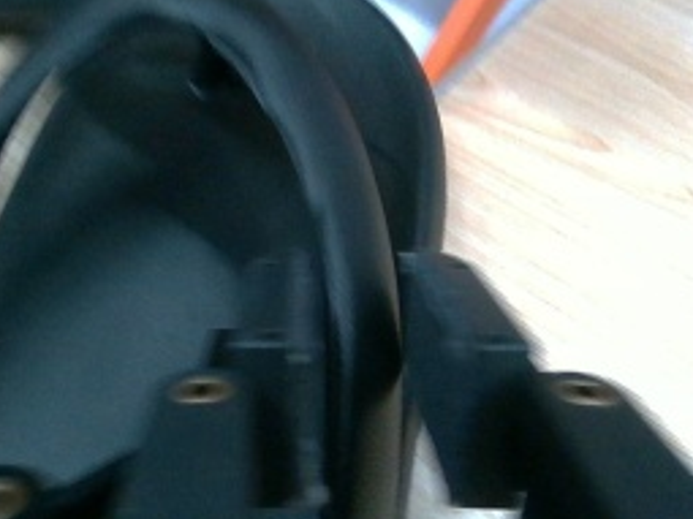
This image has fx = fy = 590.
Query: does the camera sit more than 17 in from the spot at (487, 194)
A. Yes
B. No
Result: B
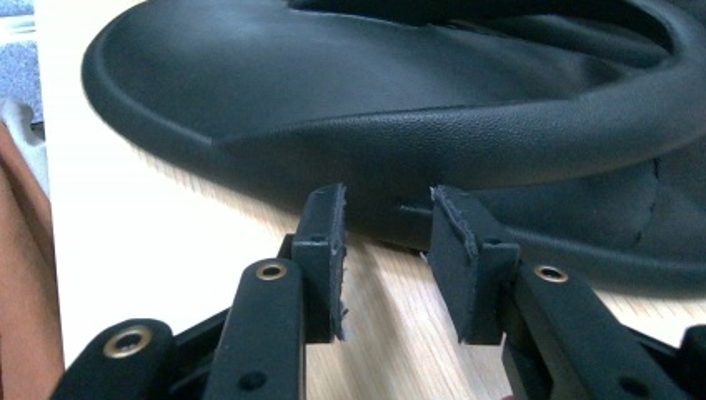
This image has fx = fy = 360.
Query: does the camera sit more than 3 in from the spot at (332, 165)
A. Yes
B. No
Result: A
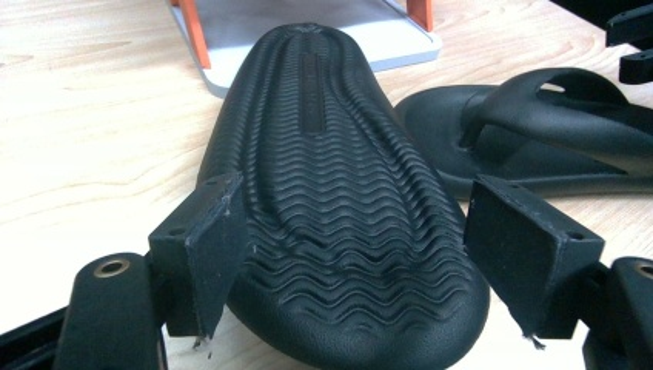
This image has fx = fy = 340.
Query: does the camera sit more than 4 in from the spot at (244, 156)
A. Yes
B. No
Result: A
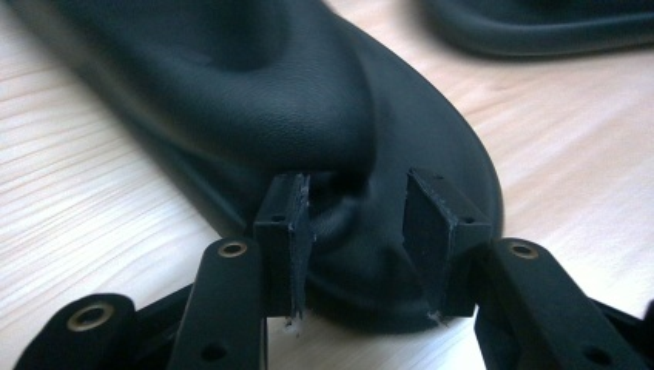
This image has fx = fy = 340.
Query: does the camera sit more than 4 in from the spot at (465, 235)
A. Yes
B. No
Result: B
